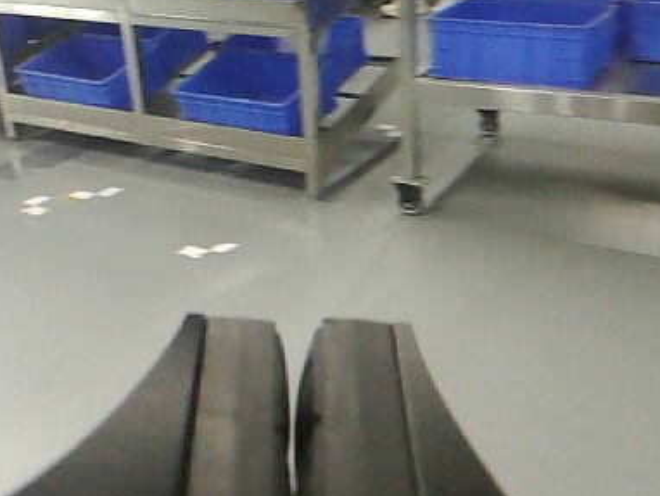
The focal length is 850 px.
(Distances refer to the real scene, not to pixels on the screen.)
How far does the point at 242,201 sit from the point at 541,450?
1215 millimetres

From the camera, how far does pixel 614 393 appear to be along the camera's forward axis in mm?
1613

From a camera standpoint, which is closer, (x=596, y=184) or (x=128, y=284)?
(x=128, y=284)

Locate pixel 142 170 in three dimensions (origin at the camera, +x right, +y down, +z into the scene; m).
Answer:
(-0.596, -0.246, 2.676)

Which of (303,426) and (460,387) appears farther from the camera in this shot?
(460,387)

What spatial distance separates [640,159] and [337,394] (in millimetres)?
2699

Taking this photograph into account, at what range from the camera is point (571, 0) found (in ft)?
7.78

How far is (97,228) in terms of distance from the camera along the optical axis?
229.6 cm

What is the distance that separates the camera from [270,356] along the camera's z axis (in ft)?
0.36

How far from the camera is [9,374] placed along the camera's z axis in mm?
1699

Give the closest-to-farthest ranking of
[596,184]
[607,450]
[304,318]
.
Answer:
[607,450] < [304,318] < [596,184]

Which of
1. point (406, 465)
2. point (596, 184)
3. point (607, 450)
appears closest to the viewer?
point (406, 465)

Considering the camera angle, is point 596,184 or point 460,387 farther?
point 596,184

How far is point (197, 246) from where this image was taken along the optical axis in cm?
218.2

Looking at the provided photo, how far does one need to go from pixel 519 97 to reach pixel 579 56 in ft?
0.54

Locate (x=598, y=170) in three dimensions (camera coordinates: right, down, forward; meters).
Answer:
(0.782, -0.230, 2.561)

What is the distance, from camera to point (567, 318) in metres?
1.84

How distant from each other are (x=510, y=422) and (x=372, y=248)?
2.324 feet

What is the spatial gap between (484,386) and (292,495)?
159.1 centimetres

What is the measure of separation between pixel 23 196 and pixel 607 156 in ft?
5.78

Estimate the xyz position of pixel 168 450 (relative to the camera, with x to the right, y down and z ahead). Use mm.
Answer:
(-17, 21, 88)

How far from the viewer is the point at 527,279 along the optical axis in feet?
6.53

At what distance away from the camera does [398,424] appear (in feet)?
0.32
